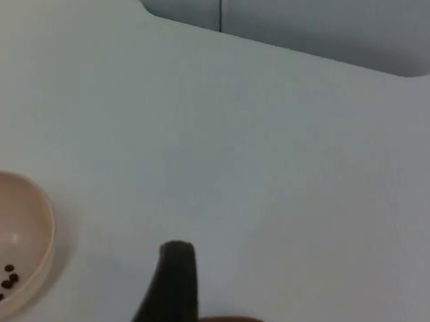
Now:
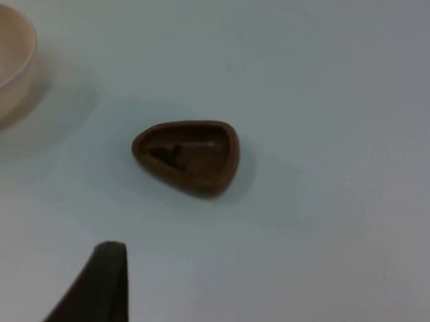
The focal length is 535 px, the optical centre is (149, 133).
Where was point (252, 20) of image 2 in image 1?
[284, 167]
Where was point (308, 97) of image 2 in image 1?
[348, 275]
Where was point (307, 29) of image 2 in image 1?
[343, 181]
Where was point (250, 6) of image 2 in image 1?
[281, 148]
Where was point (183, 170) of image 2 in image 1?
out of view
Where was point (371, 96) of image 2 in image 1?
[417, 275]
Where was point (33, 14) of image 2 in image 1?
[54, 157]
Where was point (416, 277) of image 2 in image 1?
out of view
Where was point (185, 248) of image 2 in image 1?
out of view
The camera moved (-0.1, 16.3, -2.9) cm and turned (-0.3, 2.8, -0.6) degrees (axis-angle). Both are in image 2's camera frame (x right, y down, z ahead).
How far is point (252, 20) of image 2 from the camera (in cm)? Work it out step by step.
In image 1: (284, 167)
Lens distortion: small
Corrected for the turn = (284, 167) rotated by (0.3, -2.8, 0.6) degrees = (256, 165)
Shift in y = 165 - 20 = 145 px
Pixels from centre = 165 - 133 = 32 px
Depth = (focal length * move down - pixels from centre * move ahead) / shift = (535 * 16.3 - 32 * (-2.9)) / 145 = (8720.5 - (-92.8)) / 145 = 8813.3 / 145 = 60.8 cm
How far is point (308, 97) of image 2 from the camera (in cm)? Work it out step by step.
In image 1: (348, 275)
Lens distortion: small
Corrected for the turn = (348, 275) rotated by (0.3, -2.8, 0.6) degrees = (317, 272)
Shift in y = 272 - 97 = 175 px
Pixels from centre = 272 - 133 = 139 px
Depth = (focal length * move down - pixels from centre * move ahead) / shift = (535 * 16.3 - 139 * (-2.9)) / 175 = (8720.5 - (-403.1)) / 175 = 9123.6 / 175 = 52.1 cm
